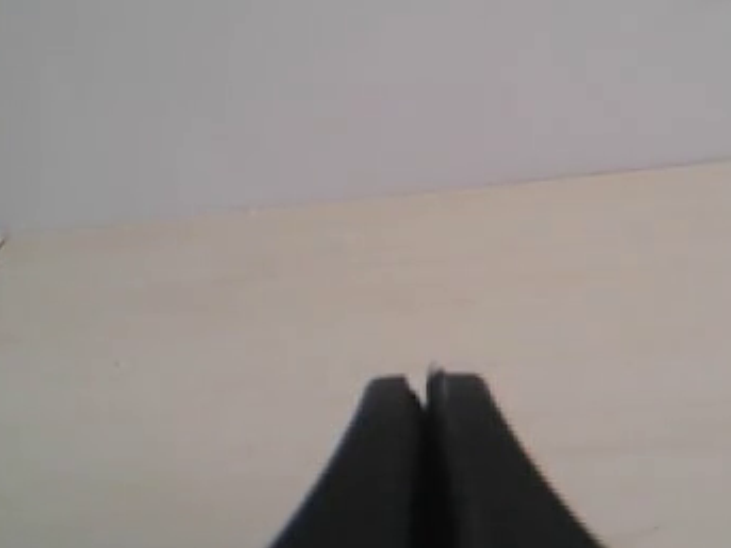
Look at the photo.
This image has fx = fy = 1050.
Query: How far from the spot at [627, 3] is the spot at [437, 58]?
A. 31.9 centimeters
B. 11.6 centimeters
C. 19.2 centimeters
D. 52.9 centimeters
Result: B.
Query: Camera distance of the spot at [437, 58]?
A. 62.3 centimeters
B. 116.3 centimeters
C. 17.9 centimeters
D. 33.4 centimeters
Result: A.
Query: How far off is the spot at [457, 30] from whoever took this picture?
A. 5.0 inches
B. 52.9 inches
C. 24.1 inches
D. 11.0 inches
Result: C.
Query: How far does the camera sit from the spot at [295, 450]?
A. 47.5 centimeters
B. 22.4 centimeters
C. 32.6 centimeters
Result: A.
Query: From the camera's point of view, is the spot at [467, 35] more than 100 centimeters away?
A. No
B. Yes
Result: A.
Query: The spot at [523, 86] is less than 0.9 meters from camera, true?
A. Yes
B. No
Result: A.
